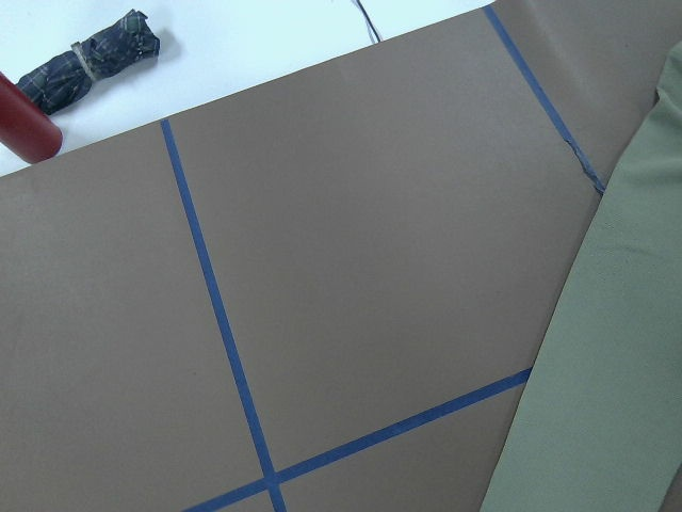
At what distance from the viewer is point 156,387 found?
46.8cm

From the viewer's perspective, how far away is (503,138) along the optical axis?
0.532 m

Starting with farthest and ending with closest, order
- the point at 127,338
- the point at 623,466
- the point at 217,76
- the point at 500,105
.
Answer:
the point at 217,76
the point at 500,105
the point at 127,338
the point at 623,466

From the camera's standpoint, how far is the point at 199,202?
20.80 inches

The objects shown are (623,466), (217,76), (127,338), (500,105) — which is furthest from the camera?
(217,76)

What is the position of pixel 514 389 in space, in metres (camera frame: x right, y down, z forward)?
(0.156, 0.118, 0.448)

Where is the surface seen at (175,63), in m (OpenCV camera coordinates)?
(-0.236, -0.277, 0.702)

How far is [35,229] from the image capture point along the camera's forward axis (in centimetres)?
52.9

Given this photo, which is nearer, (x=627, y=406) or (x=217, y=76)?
(x=627, y=406)

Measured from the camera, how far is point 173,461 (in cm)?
44.6

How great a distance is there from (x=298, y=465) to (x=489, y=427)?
172 millimetres

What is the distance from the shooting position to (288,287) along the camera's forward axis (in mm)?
492

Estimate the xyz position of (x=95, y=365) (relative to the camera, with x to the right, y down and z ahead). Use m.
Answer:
(-0.238, 0.103, 0.478)

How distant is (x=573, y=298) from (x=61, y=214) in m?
0.533

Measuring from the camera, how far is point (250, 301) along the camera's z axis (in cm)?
49.0

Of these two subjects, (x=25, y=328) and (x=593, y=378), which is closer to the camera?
(x=593, y=378)

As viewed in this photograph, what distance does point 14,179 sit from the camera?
1.808ft

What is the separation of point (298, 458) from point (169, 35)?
61.1 centimetres

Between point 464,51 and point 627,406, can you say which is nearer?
point 627,406

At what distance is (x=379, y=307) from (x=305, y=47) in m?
0.423

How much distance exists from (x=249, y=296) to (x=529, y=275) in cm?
27.4

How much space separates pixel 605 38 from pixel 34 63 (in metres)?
0.762

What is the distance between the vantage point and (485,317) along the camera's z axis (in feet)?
1.545
